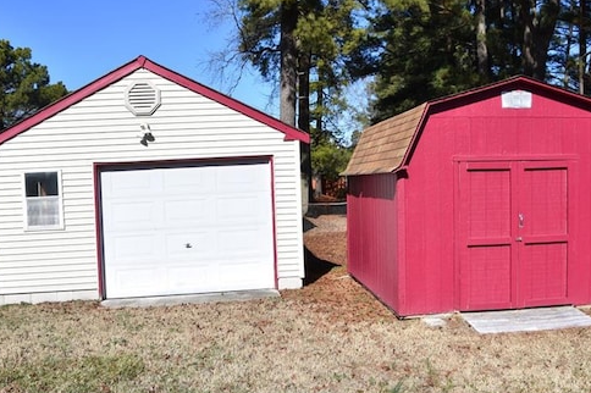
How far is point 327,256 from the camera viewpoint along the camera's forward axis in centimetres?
1345

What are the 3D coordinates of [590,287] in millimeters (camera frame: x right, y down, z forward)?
(3909, 1207, 7440)

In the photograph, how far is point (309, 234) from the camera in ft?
58.2

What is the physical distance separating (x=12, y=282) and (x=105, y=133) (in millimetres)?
2772

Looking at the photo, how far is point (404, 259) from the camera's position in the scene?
7129 mm

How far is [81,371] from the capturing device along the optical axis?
5.53 meters

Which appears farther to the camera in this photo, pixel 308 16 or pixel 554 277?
pixel 308 16

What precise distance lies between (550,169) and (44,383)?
6.40 meters

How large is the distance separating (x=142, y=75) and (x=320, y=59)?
38.0 feet

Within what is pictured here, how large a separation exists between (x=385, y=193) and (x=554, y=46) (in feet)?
70.4

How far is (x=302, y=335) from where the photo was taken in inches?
263

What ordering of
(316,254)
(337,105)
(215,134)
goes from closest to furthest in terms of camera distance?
(215,134)
(316,254)
(337,105)

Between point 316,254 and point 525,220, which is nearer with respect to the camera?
point 525,220

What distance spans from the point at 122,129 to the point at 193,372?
16.0 ft

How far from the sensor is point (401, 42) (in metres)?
20.0

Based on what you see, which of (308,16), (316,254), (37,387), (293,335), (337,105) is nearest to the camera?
(37,387)

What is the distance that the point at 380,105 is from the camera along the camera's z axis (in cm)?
2230

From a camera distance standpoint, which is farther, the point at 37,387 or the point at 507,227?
the point at 507,227

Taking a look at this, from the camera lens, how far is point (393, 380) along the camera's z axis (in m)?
5.08

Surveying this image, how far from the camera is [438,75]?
18870 millimetres

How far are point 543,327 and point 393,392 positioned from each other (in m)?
2.77

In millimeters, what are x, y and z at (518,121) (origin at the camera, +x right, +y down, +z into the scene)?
(2860, -961, 7284)

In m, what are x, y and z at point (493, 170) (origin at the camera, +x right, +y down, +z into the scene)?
(2.55, -0.34, 7.29)
